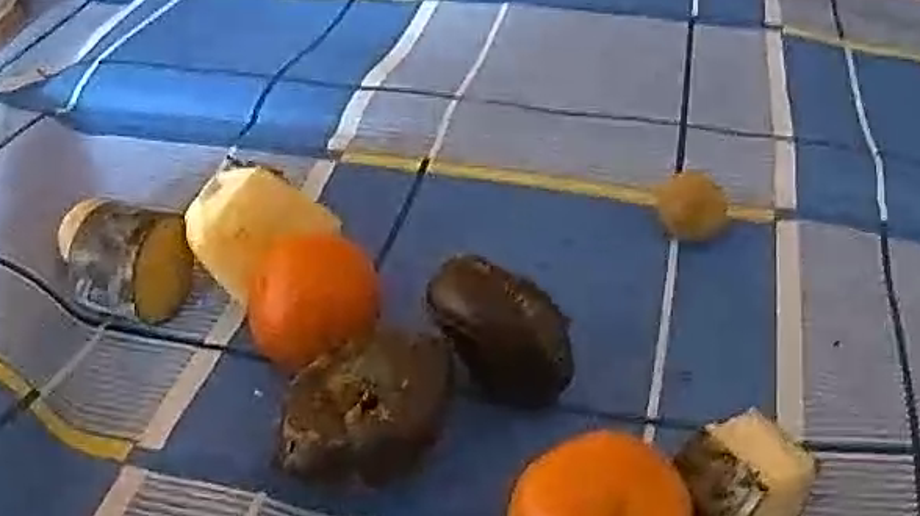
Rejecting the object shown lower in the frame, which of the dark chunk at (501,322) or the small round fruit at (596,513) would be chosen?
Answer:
the dark chunk
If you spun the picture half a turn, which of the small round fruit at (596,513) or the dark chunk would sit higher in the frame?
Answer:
the small round fruit
